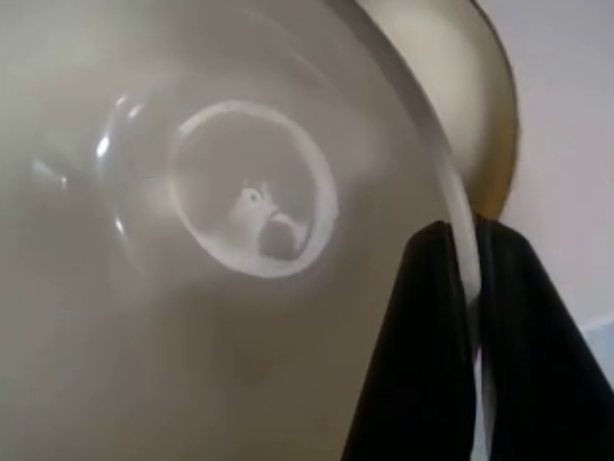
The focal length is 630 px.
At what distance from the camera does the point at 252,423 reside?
175 mm

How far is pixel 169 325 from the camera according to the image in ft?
0.63

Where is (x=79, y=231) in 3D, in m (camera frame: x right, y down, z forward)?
(-0.062, 0.001, 0.190)

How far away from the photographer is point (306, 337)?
179 mm

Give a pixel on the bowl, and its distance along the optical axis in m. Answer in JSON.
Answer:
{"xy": [96, 200], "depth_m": 0.192}

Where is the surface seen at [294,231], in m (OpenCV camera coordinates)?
(-0.003, 0.000, 0.183)

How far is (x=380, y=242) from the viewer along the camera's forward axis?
16.4 cm

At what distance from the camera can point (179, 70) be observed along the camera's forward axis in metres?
0.18

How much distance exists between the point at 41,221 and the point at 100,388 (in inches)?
1.91

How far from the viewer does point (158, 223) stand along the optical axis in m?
0.19

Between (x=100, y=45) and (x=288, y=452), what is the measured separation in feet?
0.37

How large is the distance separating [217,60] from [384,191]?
0.06 meters

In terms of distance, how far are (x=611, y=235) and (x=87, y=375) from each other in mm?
168

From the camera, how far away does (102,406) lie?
0.18 meters

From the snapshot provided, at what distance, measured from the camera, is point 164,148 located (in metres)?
0.19
